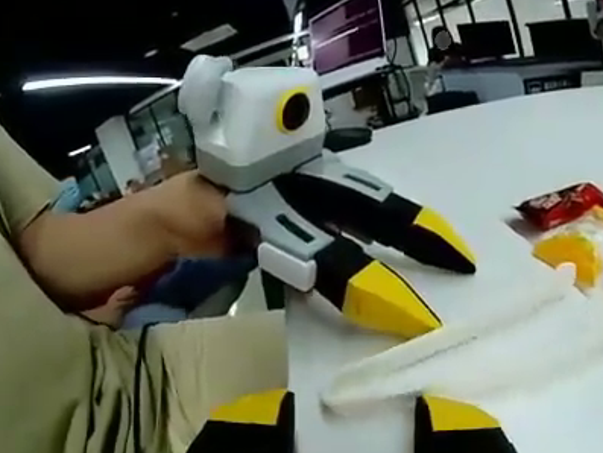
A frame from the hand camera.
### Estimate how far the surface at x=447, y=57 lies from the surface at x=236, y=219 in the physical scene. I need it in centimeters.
313.3 centimeters

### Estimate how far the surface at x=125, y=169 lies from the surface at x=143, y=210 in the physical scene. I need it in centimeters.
540.9 centimeters

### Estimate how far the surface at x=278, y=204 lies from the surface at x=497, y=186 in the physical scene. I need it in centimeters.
20.9 centimeters

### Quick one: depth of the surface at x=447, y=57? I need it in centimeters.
249.5 centimeters

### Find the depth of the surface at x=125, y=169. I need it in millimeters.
4728 millimeters

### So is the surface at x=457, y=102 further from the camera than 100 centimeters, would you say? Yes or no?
Yes

